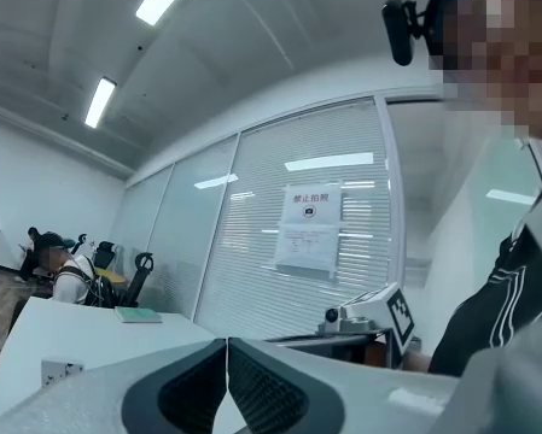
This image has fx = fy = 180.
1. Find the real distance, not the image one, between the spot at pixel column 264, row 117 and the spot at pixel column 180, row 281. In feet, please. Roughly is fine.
6 feet
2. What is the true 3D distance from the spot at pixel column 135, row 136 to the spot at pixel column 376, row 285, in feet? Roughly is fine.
16 feet
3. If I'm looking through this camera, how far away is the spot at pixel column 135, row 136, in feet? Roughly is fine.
11 feet
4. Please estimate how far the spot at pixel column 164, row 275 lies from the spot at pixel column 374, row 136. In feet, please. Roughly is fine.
6 feet
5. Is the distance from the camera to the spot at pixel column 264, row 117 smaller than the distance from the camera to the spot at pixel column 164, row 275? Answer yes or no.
No
